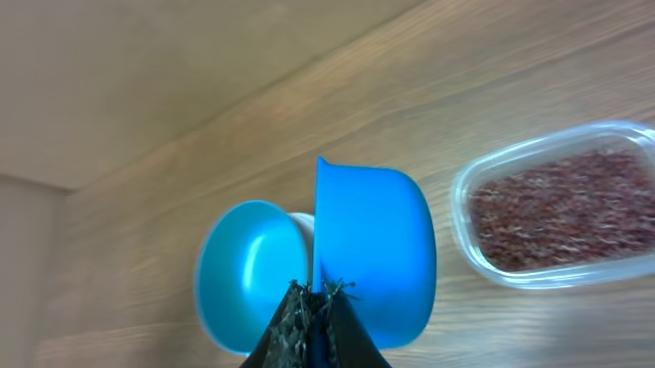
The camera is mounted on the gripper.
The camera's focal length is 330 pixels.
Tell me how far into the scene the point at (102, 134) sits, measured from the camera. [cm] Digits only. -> 67.5
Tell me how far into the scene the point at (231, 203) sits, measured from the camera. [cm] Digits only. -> 56.3
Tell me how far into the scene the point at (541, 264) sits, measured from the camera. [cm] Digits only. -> 27.0
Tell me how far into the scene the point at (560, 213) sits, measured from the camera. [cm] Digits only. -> 27.8
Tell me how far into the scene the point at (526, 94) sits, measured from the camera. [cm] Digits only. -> 36.3
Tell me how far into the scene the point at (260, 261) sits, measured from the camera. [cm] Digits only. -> 44.7
